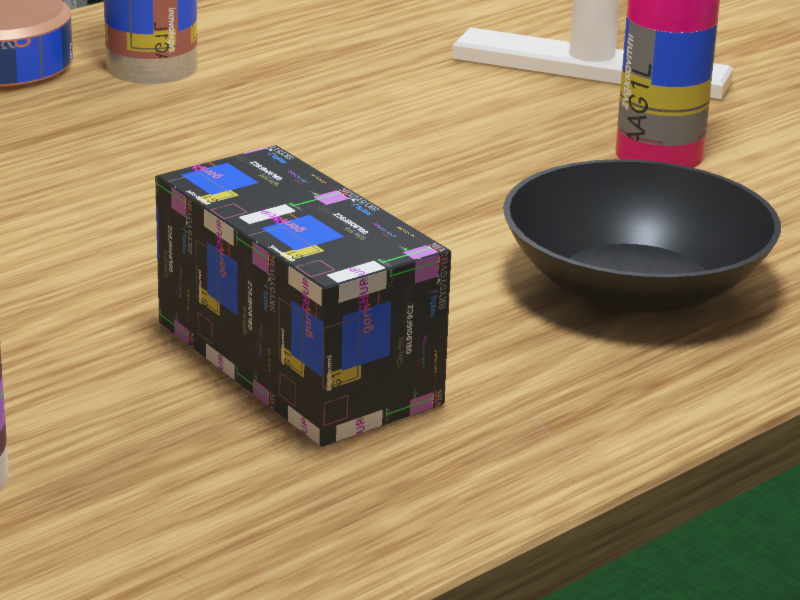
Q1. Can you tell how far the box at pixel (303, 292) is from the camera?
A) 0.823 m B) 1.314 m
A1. A

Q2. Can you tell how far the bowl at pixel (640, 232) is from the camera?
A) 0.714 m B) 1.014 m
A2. B

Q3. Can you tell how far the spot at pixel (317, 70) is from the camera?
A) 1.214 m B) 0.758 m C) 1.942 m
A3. A

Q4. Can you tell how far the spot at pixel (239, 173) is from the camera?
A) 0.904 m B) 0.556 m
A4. A

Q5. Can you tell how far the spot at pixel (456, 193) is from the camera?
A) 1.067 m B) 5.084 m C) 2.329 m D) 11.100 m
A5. A

